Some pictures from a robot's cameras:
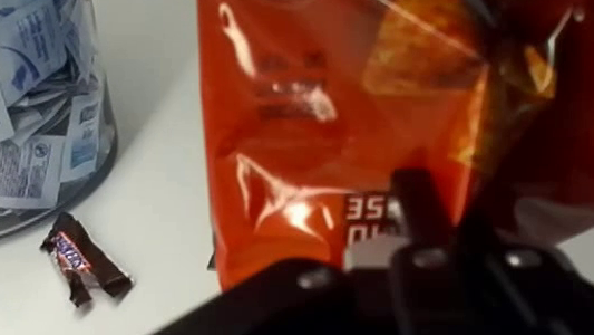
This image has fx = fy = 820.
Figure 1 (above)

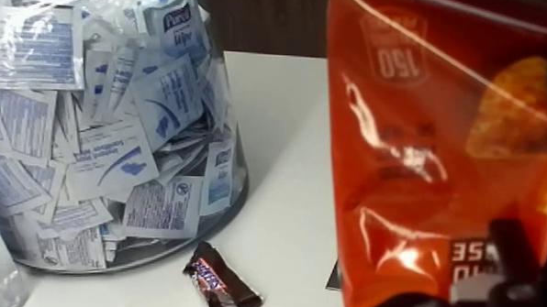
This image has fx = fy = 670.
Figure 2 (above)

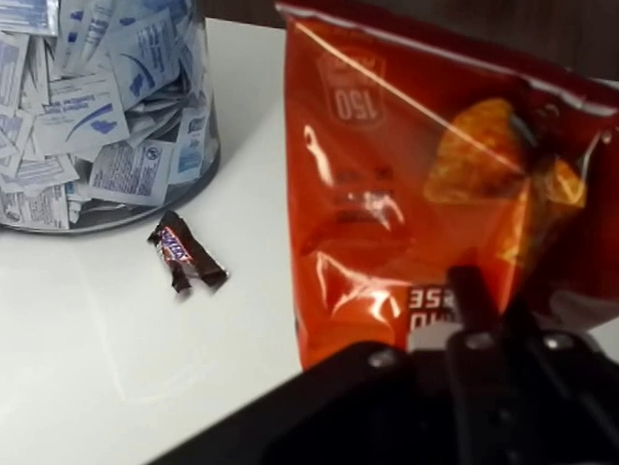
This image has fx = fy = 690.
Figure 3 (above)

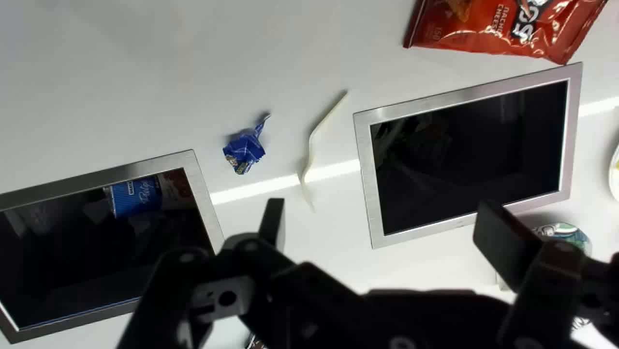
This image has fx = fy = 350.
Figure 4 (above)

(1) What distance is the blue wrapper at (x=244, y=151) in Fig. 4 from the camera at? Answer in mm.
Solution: 393 millimeters
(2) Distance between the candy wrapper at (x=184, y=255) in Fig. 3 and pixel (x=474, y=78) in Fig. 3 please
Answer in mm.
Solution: 367 millimeters
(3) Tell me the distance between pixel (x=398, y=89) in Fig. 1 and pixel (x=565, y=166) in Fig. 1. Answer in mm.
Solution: 37 millimeters
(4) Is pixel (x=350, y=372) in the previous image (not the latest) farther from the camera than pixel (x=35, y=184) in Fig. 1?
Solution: no
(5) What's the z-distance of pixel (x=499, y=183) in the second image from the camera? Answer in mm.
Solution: 156 millimeters
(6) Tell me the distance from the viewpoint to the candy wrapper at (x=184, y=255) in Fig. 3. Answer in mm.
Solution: 496 millimeters
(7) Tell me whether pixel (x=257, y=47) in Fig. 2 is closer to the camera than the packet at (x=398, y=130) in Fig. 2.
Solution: no
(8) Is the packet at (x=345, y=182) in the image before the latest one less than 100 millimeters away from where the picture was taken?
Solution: no
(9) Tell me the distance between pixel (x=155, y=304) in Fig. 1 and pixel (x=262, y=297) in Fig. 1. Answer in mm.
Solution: 404 millimeters
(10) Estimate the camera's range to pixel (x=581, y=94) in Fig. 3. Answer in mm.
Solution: 150 millimeters
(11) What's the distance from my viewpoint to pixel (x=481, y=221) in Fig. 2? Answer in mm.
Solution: 160 millimeters
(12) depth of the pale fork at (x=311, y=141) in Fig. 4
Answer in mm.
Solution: 400 millimeters
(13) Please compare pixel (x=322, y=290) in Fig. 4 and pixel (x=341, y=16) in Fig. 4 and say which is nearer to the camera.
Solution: pixel (x=322, y=290) in Fig. 4
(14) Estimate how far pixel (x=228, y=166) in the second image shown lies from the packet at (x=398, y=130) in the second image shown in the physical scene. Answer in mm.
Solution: 418 millimeters
